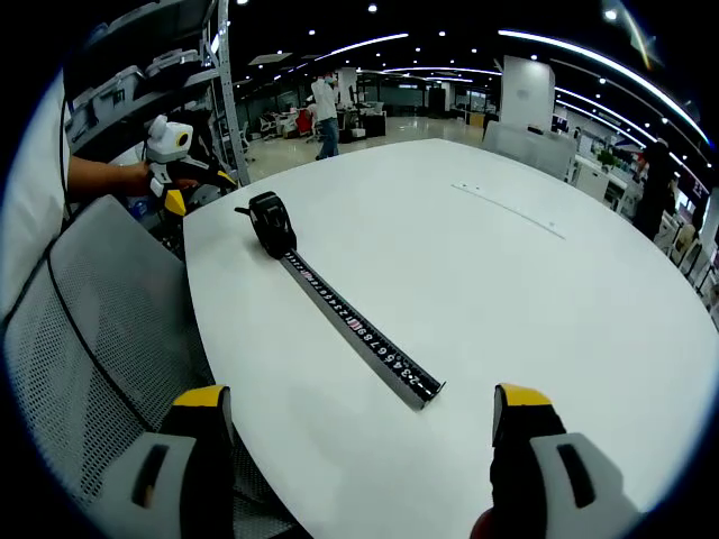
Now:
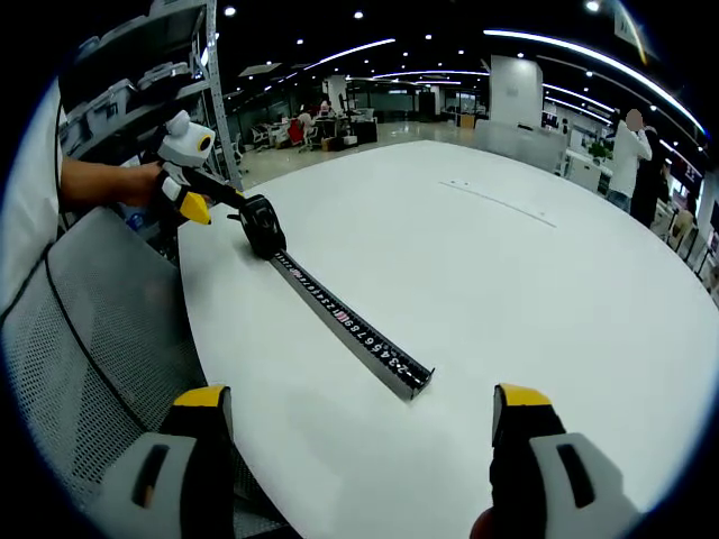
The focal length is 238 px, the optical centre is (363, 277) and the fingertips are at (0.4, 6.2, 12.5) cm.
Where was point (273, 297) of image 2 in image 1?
[281, 296]
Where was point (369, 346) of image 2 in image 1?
[382, 356]
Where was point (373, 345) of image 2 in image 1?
[386, 355]
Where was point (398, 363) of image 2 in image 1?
[410, 374]
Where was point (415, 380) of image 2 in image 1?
[426, 391]
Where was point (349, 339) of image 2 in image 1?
[362, 348]
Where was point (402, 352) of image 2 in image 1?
[415, 363]
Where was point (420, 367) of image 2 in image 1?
[431, 379]
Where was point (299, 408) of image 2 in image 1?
[302, 407]
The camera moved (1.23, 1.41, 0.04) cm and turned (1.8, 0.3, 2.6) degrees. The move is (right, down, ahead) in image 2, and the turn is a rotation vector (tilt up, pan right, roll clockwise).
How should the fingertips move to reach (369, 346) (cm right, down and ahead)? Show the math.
In image 1: (382, 356)
Lens distortion: too large to triangulate
Estimated depth ≈ 19.6 cm
Right of the camera = (x − centre x) × depth / focal length = (369 − 363) × 19.6 / 238 = 0.5 cm
Down from the camera = (y − centre y) × depth / focal length = (346 − 277) × 19.6 / 238 = 5.7 cm
Offset = (right, down, depth) − fingertips = (0.5, 5.7, 19.6) − (0.4, 6.2, 12.5) = (0.1, -0.5, 7.1) cm
Would the fingertips close on that exact spot? no
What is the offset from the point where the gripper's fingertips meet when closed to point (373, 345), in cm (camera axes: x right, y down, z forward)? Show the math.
In image 1: (386, 355)
Lens distortion: too large to triangulate
Estimated depth ≈ 19.5 cm
Right of the camera ≈ 0.9 cm
Down from the camera ≈ 5.7 cm
Offset = (right, down, depth) − fingertips = (0.9, 5.7, 19.5) − (0.4, 6.2, 12.5) = (0.5, -0.5, 7.0) cm
Would the fingertips close on that exact spot? no
